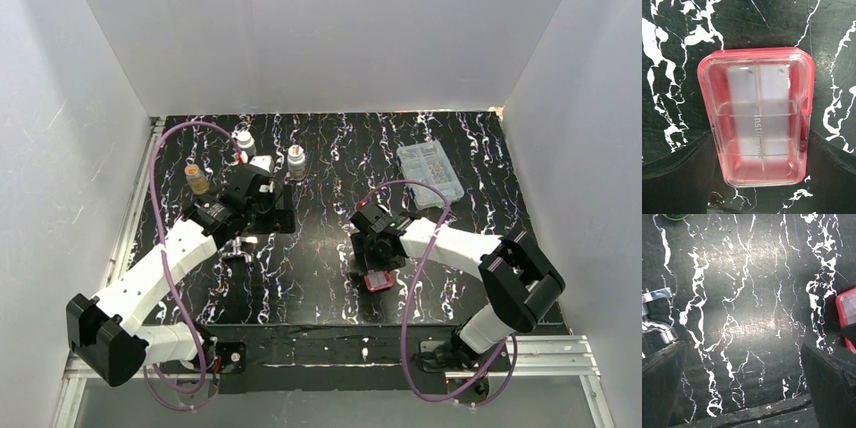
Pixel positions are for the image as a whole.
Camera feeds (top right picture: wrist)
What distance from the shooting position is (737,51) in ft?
0.407

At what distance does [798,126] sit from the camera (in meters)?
0.137

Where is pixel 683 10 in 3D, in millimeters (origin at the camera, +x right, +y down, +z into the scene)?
(-38, -57, 118)

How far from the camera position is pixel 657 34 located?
0.416 feet

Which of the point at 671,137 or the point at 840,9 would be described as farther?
the point at 671,137

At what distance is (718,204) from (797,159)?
0.418 feet

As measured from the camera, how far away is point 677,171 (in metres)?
0.078

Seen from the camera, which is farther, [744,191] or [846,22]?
[744,191]

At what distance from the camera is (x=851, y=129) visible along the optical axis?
6.01 inches

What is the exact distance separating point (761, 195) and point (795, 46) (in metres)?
0.163

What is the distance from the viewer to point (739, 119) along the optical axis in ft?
0.469

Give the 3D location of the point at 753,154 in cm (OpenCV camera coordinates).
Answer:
(0.4, 3.9, 15.6)

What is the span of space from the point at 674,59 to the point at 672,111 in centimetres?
4.4

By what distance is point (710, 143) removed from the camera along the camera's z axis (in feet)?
0.416

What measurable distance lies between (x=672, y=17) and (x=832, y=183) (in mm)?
127

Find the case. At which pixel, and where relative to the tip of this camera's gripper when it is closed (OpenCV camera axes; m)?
(757,116), offset (-0.004, -0.014, -0.009)

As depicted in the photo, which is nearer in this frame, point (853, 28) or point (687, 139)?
point (853, 28)

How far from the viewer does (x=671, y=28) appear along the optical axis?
12.4cm
